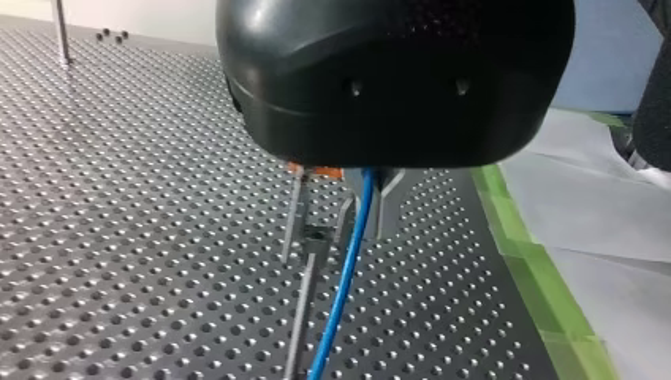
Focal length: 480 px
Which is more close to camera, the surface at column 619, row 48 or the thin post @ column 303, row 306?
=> The thin post @ column 303, row 306, by the look of it.
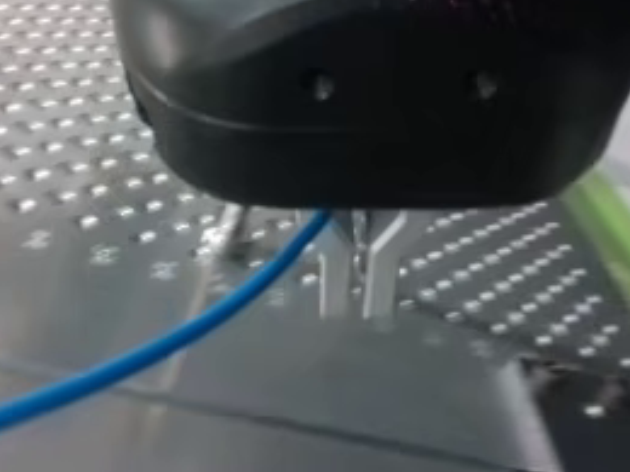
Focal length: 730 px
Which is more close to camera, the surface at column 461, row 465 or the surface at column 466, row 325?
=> The surface at column 461, row 465, by the look of it.
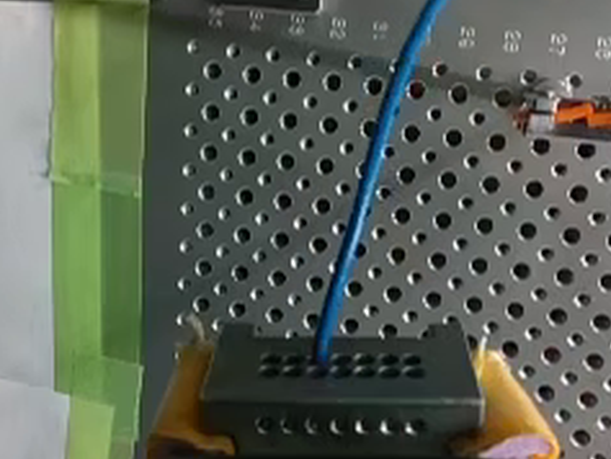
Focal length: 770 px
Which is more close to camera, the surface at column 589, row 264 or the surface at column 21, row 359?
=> The surface at column 589, row 264, by the look of it.
